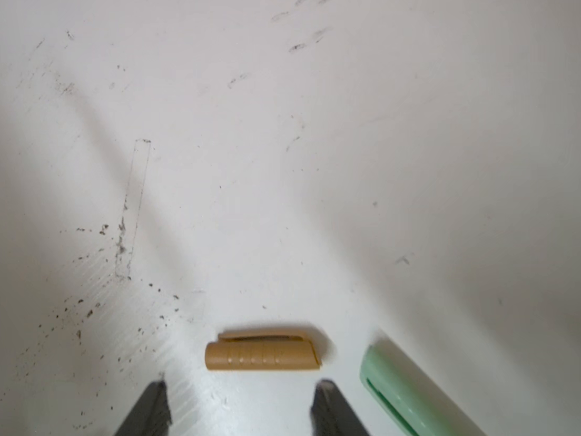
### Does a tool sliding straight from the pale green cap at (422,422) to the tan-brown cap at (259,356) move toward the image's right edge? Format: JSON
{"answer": "no"}

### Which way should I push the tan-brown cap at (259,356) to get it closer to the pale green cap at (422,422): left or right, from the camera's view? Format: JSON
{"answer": "right"}

